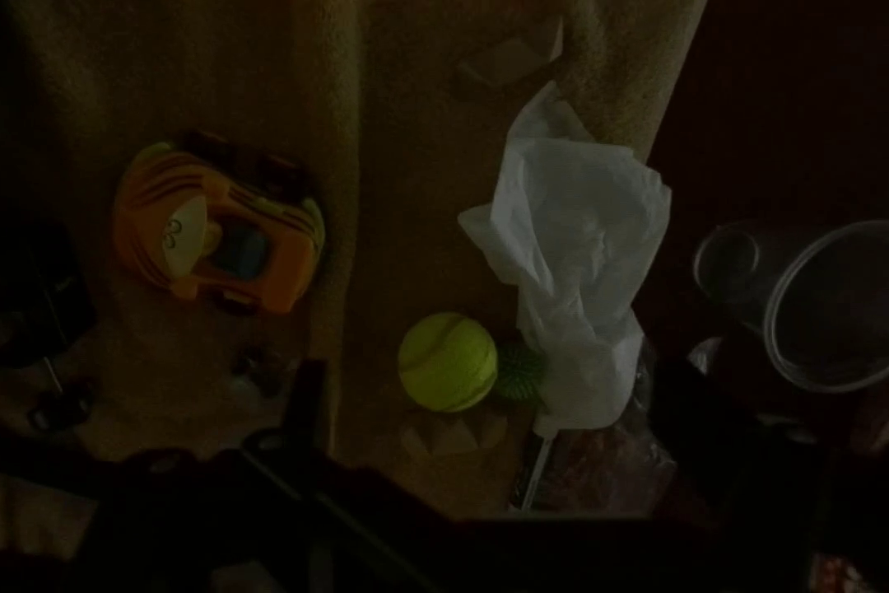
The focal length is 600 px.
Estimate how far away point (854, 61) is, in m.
0.378
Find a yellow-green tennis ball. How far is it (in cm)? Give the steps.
Position in the image: (447, 362)
Opposite edges: (447, 311), (447, 412)
Apparent size = 412 − 311 = 101 px
Real size ≈ 6.1 cm
Distance from the camera = focal length × real size ÷ apparent size = 600 × 6.1 ÷ 101 = 36.2 cm
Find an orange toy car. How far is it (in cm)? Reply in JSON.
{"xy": [221, 230], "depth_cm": 33.1}
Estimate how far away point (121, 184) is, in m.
0.327
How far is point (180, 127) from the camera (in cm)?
34.8
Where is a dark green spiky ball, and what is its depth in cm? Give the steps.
Position in the image: (519, 372)
Opposite edges: (516, 401), (522, 342)
Apparent size = √((522 − 516)² + (401 − 342)²) = 59 px
Real size ≈ 3.8 cm
Distance from the camera = focal length × real size ÷ apparent size = 600 × 3.8 ÷ 59 = 38.6 cm
